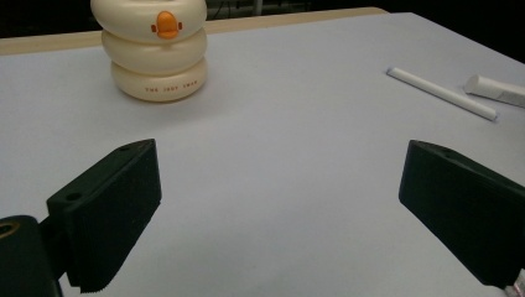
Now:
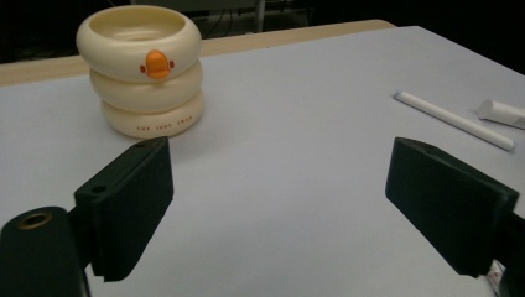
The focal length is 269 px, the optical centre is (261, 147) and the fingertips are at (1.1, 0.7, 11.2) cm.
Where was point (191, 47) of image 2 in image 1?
[197, 11]
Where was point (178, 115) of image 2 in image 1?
[184, 79]
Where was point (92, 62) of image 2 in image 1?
[105, 22]
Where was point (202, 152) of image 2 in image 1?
[206, 114]
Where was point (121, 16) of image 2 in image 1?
out of view
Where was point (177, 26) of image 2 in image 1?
out of view
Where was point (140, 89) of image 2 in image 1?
[149, 50]
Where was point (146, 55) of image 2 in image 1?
[157, 14]
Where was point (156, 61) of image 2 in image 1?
[166, 21]
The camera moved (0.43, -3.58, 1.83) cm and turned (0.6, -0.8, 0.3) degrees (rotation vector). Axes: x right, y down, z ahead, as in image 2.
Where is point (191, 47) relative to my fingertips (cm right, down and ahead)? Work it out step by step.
In image 1: (197, 11)
Lens distortion: small
Corrected for the turn = (197, 11) rotated by (-0.6, 0.8, -0.3) degrees = (201, 15)
Parallax in y = 15 - 47 = -32 px
Pixels from centre = 15 - 147 = -132 px
Depth = (focal length × move down - pixels from centre × move ahead) / parallax = (269 × (-3.58) - (-132) × 1.83) / (-32) = (-963.02 - (-241.56)) / (-32) = -721.46 / (-32) = 22.5 cm
Right of the camera = (x - centre x) × depth / focal length = (191 - 261) × 22.5 / 269 = -5.9 cm
Down from the camera = (y - centre y) × depth / focal length = (47 - 147) × 22.5 / 269 = -8.4 cm
Offset = (right, down, depth) - fingertips = (-5.9, -8.4, 22.5) - (1.1, 0.7, 11.2) = (-7.0, -9.1, 11.3) cm
Would the fingertips close on that exact spot? no
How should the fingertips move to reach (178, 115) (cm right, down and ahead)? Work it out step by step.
In image 1: (184, 79)
Lens distortion: small
Corrected for the turn = (184, 79) rotated by (-0.6, 0.8, -0.3) degrees = (188, 83)
Parallax in y = 83 - 115 = -32 px
Pixels from centre = 83 - 147 = -64 px
Depth = (focal length × move down - pixels from centre × move ahead) / parallax = (269 × (-3.58) - (-64) × 1.83) / (-32) = (-963.02 - (-117.12)) / (-32) = -845.9 / (-32) = 26.4 cm
Right of the camera = (x - centre x) × depth / focal length = (178 - 261) × 26.4 / 269 = -8.1 cm
Down from the camera = (y - centre y) × depth / focal length = (115 - 147) × 26.4 / 269 = -3.1 cm
Offset = (right, down, depth) - fingertips = (-8.1, -3.1, 26.4) - (1.1, 0.7, 11.2) = (-9.2, -3.8, 15.2) cm
Would the fingertips close on that exact spot? no
